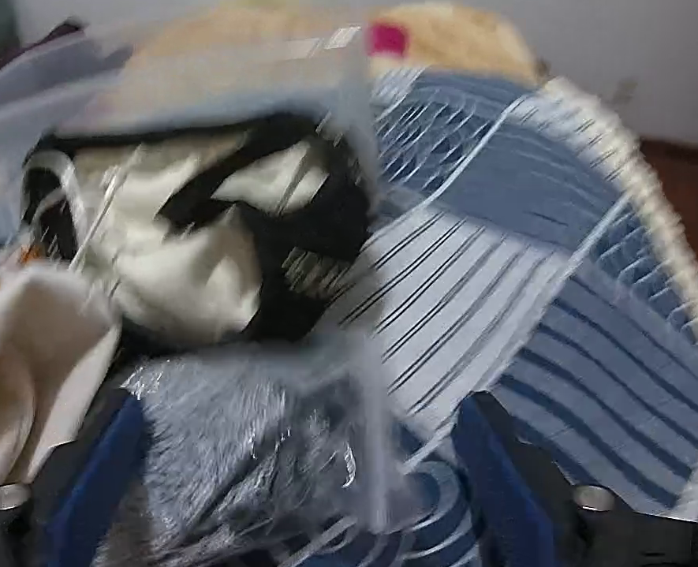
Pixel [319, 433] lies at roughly 112 millimeters from the camera.
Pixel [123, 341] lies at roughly 133 millimeters from the camera.
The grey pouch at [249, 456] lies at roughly 100 millimeters from the camera.
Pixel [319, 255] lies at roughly 127 millimeters from the camera.
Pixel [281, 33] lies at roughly 685 millimeters from the camera.
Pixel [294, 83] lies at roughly 159 millimeters from the camera.
